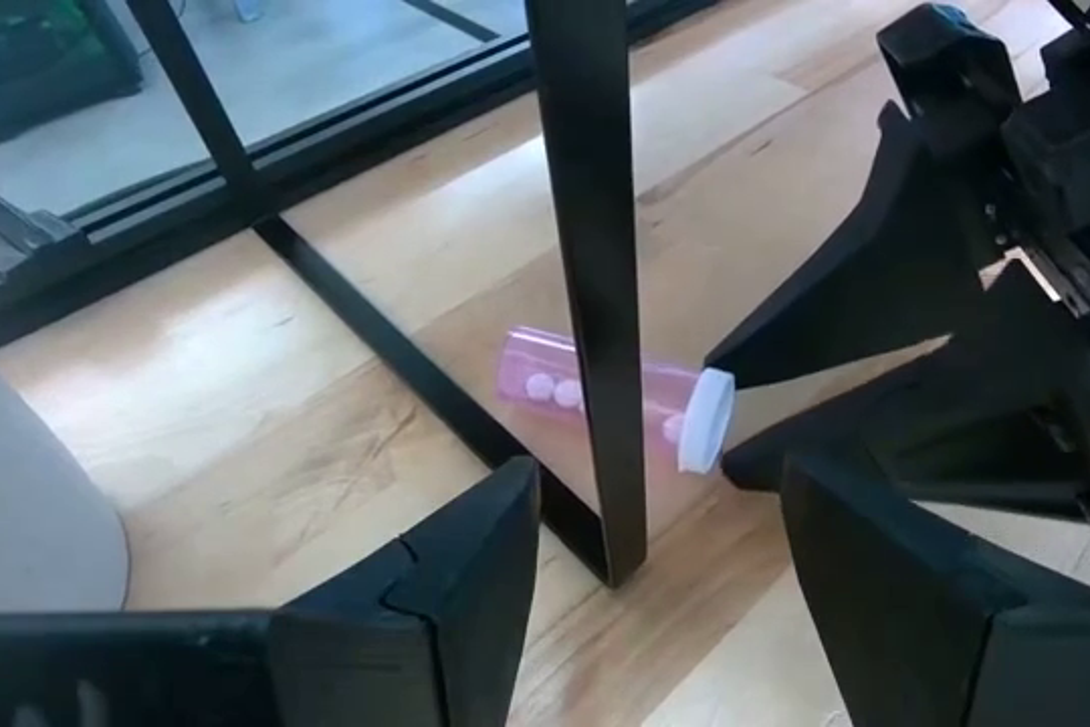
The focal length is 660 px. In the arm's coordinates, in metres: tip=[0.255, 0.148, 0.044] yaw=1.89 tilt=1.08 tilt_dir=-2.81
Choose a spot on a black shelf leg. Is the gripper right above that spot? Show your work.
Black shelf leg: at (592, 283)
Where the gripper would land: (658, 510)
Error right in the picture ~ -0.009 m
Error up in the picture ~ -0.004 m
Picture right, in the arm's axes = (cos(yaw), sin(yaw)) = (cos(1.89), sin(1.89)) = (-0.314, 0.949)
Picture up, in the arm's axes = (-sin(yaw), cos(yaw)) = (-0.949, -0.314)
Move = error right * picture right + error up * picture up = -0.009 * (-0.314, 0.949) + (-0.004) * (-0.949, -0.314) = (0.007, -0.007) m
New position = tip + move = (0.255, 0.148) + (0.007, -0.007) = (0.262, 0.141) m
Distance to move = sqrt(0.007**2 + (-0.007)**2) = 0.010 m
Lined up (within 0.02 m)? 0.010 < 0.02, so yes
